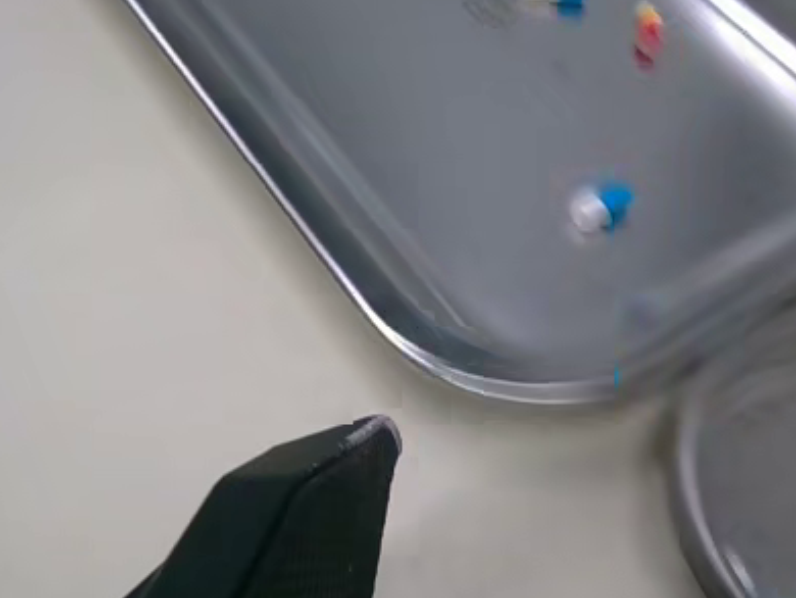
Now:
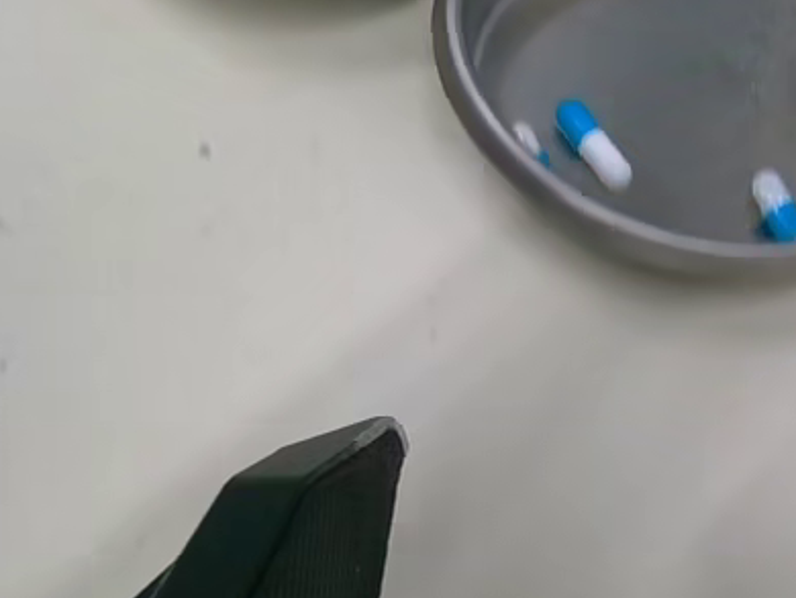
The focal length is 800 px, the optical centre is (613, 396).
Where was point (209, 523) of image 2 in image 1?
on the gripper
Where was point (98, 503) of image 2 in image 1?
out of view
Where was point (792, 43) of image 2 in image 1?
out of view
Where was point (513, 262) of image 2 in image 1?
out of view
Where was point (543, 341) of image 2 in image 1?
out of view
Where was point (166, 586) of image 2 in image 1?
on the gripper
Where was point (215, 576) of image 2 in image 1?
on the gripper
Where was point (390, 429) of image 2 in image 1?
on the gripper
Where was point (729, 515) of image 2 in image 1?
out of view
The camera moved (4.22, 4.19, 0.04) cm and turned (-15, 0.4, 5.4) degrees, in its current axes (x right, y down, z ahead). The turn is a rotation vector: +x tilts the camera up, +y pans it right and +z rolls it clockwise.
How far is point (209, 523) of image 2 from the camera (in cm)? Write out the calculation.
Same point in image 1: it moves with the camera, so can't triangulate
Depth ≈ 6.8 cm
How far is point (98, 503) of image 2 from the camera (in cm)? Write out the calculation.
Same point in image 1: out of view, so can't triangulate
Depth ≈ 14.9 cm
